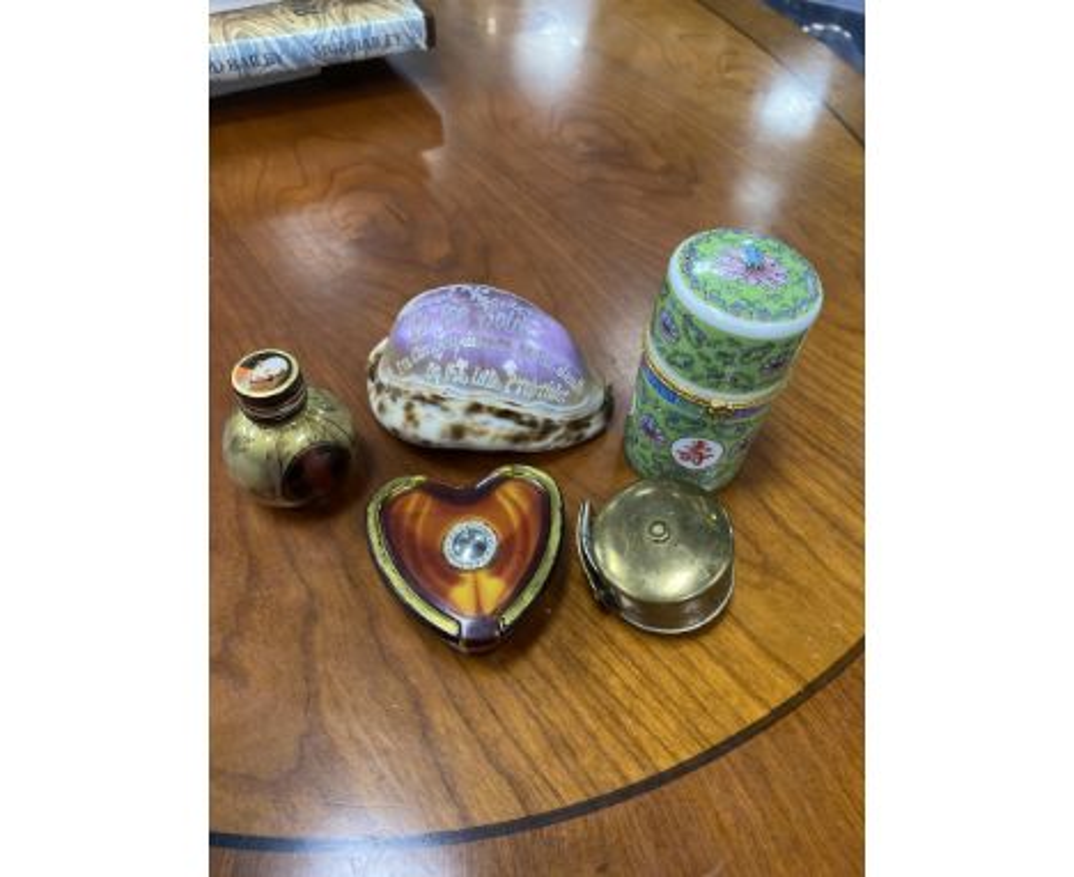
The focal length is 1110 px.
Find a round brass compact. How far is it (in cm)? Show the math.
Location: (659, 556)
Endpoints: (579, 510), (728, 595)
Apparent span = sqrt((728 - 579)^2 + (595 - 510)^2) = 172 px
True span: about 5.6 cm
Distance from the camera = focal length * true span / apparent span = 1110 * 5.6 / 172 = 36.1 cm
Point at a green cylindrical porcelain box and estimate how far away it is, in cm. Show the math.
Location: (717, 354)
Endpoints: (666, 476), (767, 237)
Apparent span = sqrt((767 - 666)^2 + (476 - 237)^2) = 259 px
True span: about 8.1 cm
Distance from the camera = focal length * true span / apparent span = 1110 * 8.1 / 259 = 34.7 cm
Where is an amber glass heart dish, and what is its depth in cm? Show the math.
Location: (467, 549)
Endpoints: (375, 561), (561, 538)
Apparent span = sqrt((561 - 375)^2 + (561 - 538)^2) = 187 px
True span: about 6.1 cm
Distance from the camera = focal length * true span / apparent span = 1110 * 6.1 / 187 = 36.2 cm
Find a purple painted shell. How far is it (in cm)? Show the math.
Location: (483, 375)
Endpoints: (372, 354), (609, 398)
Apparent span = sqrt((609 - 372)^2 + (398 - 354)^2) = 241 px
True span: about 8.5 cm
Distance from the camera = focal length * true span / apparent span = 1110 * 8.5 / 241 = 39.1 cm
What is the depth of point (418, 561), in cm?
36.3
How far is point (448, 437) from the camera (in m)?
0.401
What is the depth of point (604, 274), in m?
0.479
